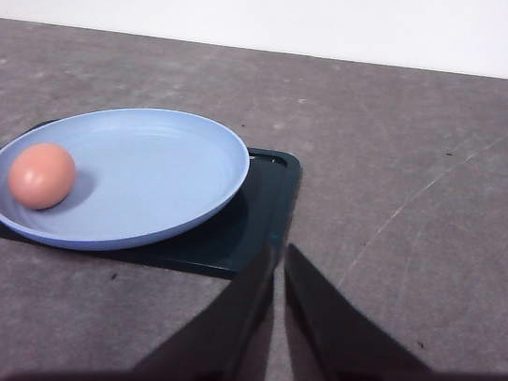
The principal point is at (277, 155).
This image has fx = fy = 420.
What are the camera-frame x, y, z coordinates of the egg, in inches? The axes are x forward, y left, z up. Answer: (11.7, 6.5, -0.6)
